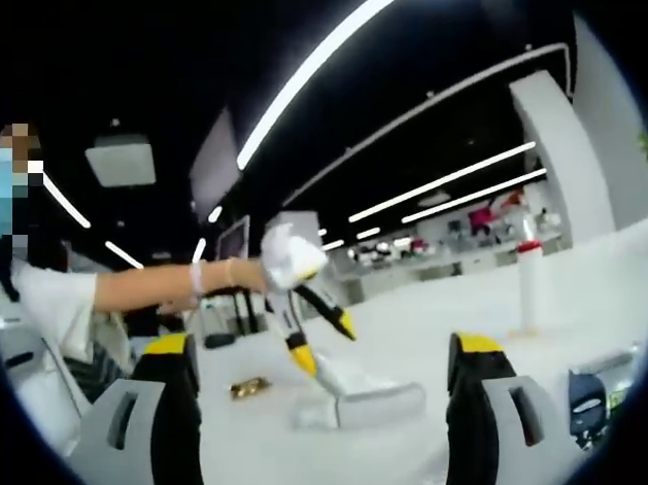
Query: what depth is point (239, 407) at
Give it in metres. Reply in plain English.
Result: The z-distance from the camera to point (239, 407) is 0.20 m.
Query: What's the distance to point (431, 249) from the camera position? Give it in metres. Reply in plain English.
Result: In this image, the depth of point (431, 249) is roughly 5.36 m.
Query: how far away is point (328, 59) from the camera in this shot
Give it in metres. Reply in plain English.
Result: The range from the camera to point (328, 59) is 1.36 m.
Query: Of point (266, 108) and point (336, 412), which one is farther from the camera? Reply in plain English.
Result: Between point (336, 412) and point (266, 108), the one lying at greater depth is point (266, 108).
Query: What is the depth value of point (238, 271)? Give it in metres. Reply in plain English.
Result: The estimated depth of point (238, 271) from the camera is 0.33 m.
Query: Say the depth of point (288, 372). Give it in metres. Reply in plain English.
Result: Point (288, 372) is at a depth of 0.31 m.
